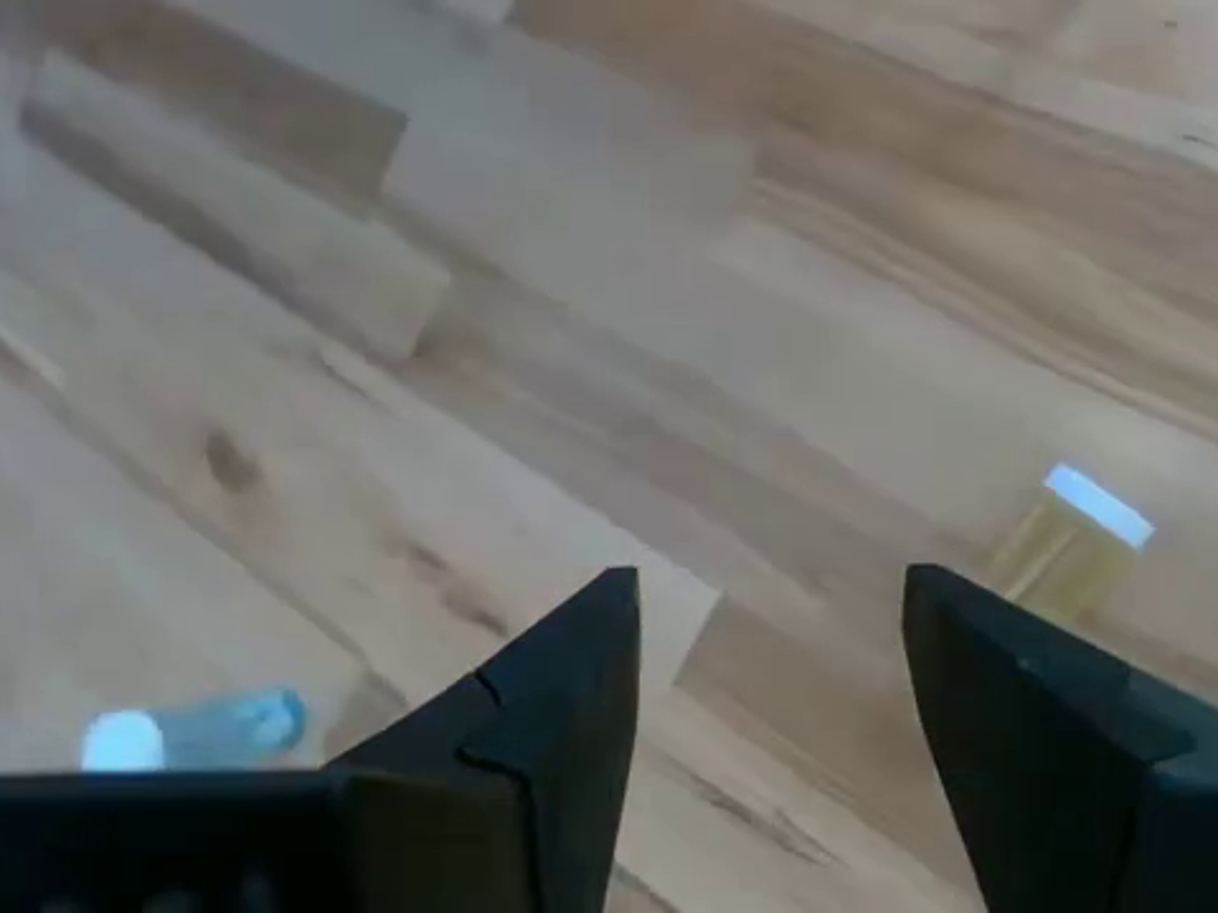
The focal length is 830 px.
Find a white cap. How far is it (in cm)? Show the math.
Location: (123, 746)
Edges: (85, 741), (163, 741)
Apparent size = 163 - 85 = 78 px
True size ≈ 2.4 cm
Depth = focal length × true size / apparent size = 830 × 2.4 / 78 = 25.5 cm
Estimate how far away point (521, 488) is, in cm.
27.5
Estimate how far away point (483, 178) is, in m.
0.293
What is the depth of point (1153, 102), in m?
0.218
